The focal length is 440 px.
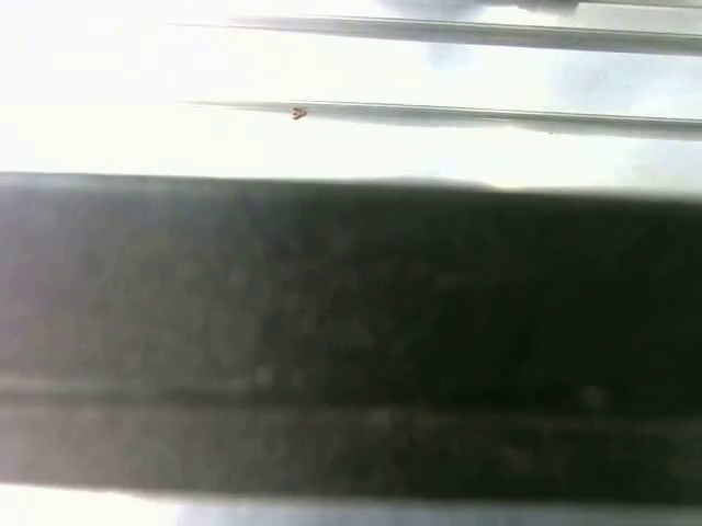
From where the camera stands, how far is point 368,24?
197 millimetres

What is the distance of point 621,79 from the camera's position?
0.199 metres

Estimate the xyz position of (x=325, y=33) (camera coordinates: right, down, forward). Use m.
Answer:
(-0.011, -0.107, 0.197)

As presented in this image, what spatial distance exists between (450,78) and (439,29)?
24mm

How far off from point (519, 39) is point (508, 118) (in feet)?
0.119

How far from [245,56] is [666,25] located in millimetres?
195

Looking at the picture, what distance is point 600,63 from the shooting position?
199mm

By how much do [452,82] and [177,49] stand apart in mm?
126

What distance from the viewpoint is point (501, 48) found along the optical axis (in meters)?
0.199

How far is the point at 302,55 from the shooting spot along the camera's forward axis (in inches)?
7.74

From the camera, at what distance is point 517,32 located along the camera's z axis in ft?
0.654

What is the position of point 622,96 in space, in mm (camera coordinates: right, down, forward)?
(126, -79, 198)

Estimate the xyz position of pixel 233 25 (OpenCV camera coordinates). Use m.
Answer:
(-0.053, -0.110, 0.197)

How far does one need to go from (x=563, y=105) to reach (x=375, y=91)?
86mm

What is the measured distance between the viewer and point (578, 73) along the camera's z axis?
0.650ft

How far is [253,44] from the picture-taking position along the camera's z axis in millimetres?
197

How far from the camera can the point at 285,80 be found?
0.644 feet

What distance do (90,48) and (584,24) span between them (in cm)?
22.7
